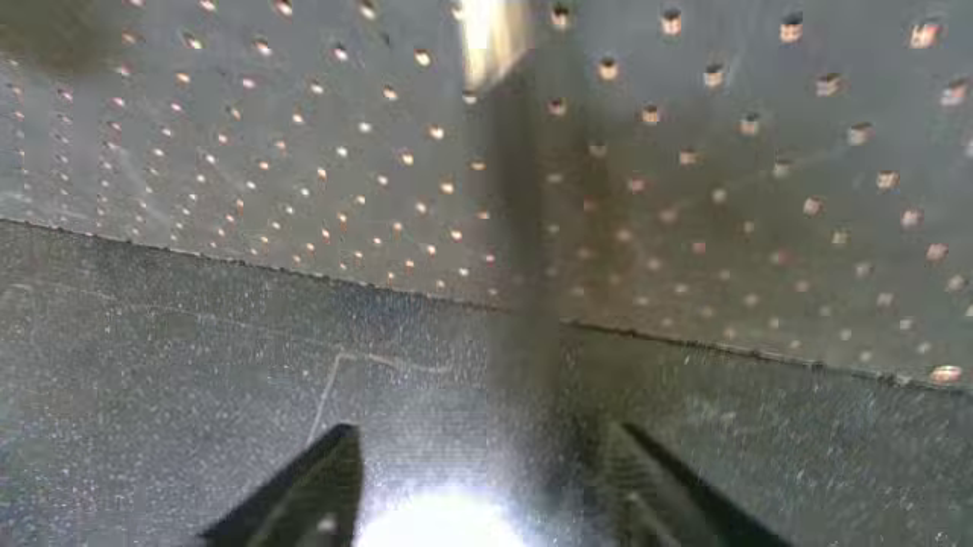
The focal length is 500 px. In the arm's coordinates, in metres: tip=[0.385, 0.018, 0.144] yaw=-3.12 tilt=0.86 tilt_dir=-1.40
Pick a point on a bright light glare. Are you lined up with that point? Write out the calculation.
Bright light glare: at (447, 518)
Going straight down, the gripper lands at: (533, 449)
Error right in the picture ≈ -0.038 m
Error up in the picture ≈ -0.030 m
Picture right, in the arm's axes = (cos(yaw), sin(yaw)) = (cos(-3.12), sin(-3.12)) = (-1.000, -0.022)
Picture up, in the arm's axes = (-sin(yaw), cos(yaw)) = (0.022, -1.000)
Move = error right * picture right + error up * picture up = -0.038 * (-1.000, -0.022) + (-0.030) * (0.022, -1.000) = (0.037, 0.031) m
Target = tip + move = (0.385, 0.018) + (0.037, 0.031) = (0.422, 0.049) m
Distance to move = sqrt(0.037^2 + 0.031^2) = 0.048 m
Lined up (within 0.02 m)? 0.048 >= 0.02, so no
